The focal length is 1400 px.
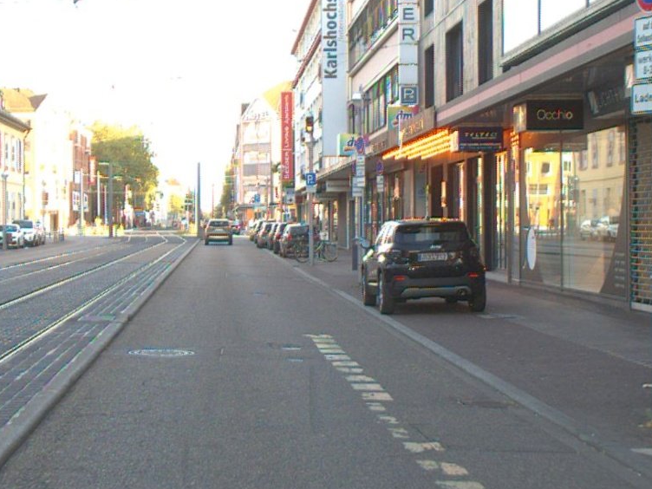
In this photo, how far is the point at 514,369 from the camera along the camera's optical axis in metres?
14.8

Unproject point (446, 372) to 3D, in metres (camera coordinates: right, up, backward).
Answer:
(1.26, -1.28, -14.83)

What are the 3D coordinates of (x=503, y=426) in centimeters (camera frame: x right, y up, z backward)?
(135, -133, -1085)

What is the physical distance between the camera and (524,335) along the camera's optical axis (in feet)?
61.6

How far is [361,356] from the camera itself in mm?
16265

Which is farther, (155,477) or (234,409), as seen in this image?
(234,409)

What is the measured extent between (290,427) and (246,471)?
6.16 ft

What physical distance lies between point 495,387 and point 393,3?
4136 centimetres

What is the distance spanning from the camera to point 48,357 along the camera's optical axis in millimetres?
14732

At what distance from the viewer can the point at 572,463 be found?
9.21m

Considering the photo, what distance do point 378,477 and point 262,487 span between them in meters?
0.84

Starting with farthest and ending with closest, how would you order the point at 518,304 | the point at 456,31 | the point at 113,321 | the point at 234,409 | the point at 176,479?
1. the point at 456,31
2. the point at 518,304
3. the point at 113,321
4. the point at 234,409
5. the point at 176,479

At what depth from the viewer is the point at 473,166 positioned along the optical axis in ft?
126

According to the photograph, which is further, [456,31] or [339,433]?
[456,31]

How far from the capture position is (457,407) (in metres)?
12.0

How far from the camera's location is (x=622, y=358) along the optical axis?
15.7 metres

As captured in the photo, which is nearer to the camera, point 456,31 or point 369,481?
point 369,481

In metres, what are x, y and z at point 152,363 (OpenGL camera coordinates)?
(-1.89, -1.23, -15.09)

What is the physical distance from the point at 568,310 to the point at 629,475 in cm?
1461

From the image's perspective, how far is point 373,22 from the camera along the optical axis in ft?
198

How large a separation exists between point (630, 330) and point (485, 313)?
423cm

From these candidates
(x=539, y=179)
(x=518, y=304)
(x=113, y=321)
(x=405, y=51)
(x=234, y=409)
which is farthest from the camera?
(x=405, y=51)

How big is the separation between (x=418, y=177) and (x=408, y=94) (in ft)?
12.0
